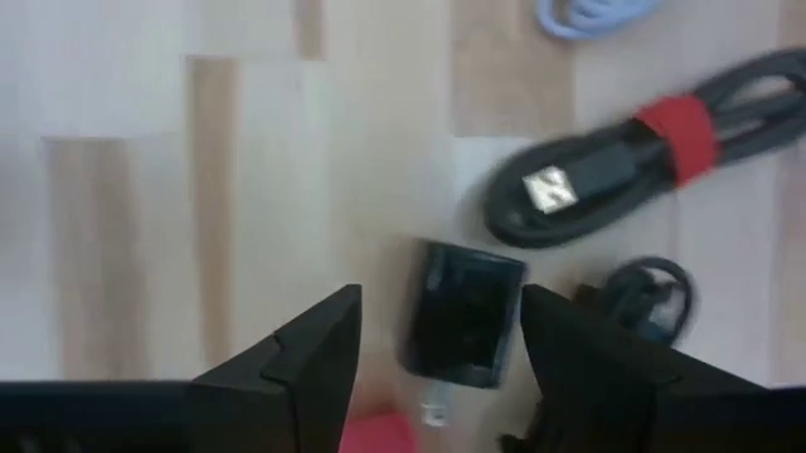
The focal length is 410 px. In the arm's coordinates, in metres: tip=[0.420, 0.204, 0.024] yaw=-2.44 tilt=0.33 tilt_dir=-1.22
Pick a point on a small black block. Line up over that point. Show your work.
Small black block: pixel (462, 312)
Going straight down, the gripper lands at: (428, 281)
Offset right in the image ≈ 0.011 m
Offset up in the image ≈ -0.010 m
Image right, in the arm's axes = (cos(yaw), sin(yaw)) = (cos(-2.44), sin(-2.44)) = (-0.764, -0.645)
Image up, in the arm's axes = (-sin(yaw), cos(yaw)) = (0.645, -0.764)
Move = offset right × image right + offset up × image up = 0.011 × (-0.764, -0.645) + (-0.010) × (0.645, -0.764) = (-0.015, 0.001) m
Target = tip + move = (0.420, 0.204) + (-0.015, 0.001) = (0.405, 0.205) m
Length of the move = √((-0.015)² + 0.001²) = 0.015 m
Lined up already (within 0.02 m)? 0.015 < 0.02, so yes
